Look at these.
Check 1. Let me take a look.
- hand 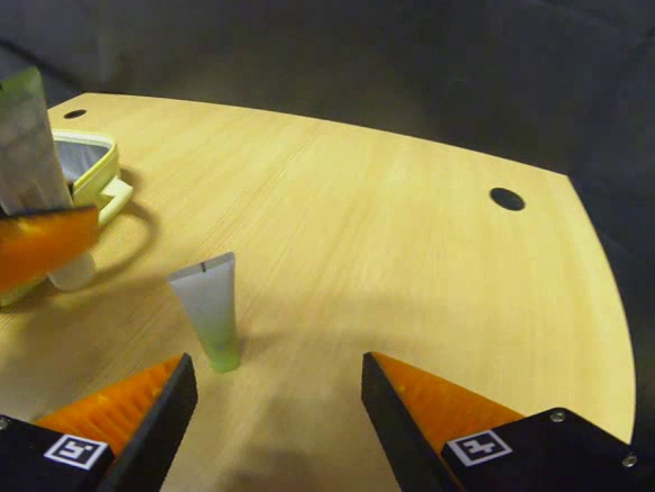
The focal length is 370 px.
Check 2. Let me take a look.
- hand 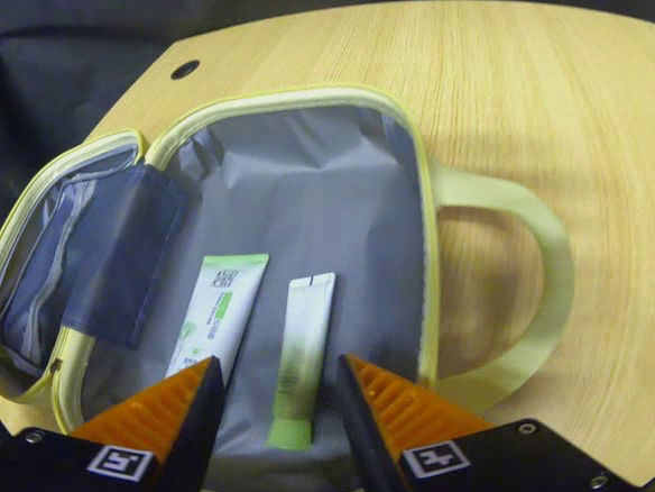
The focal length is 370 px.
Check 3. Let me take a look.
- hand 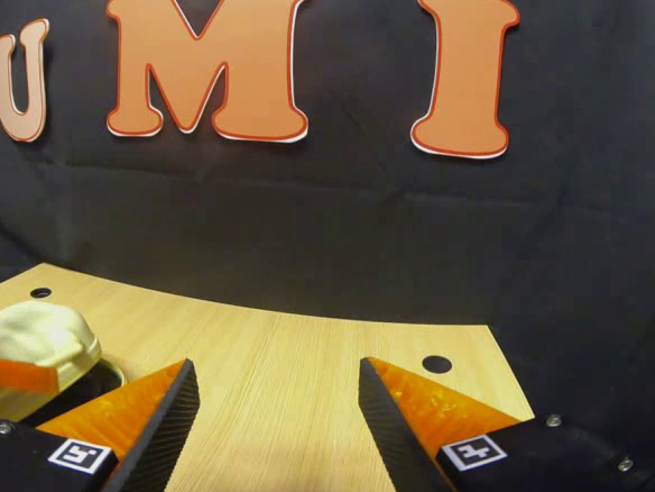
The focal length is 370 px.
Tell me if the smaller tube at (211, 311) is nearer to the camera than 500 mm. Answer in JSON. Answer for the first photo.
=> {"answer": true}
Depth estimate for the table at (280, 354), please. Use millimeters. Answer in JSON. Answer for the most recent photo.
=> {"answer_mm": 579}
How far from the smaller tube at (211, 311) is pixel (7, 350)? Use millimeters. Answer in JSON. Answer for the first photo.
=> {"answer_mm": 230}
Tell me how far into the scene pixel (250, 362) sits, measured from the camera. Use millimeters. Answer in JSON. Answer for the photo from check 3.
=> {"answer_mm": 550}
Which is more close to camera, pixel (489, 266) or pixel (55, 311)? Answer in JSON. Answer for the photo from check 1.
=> {"answer": "pixel (55, 311)"}
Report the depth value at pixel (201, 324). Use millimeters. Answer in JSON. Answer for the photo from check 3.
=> {"answer_mm": 629}
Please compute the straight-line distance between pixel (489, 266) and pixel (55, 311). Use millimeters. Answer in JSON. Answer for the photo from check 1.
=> {"answer_mm": 432}
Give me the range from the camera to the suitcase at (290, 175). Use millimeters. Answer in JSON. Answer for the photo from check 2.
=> {"answer_mm": 289}
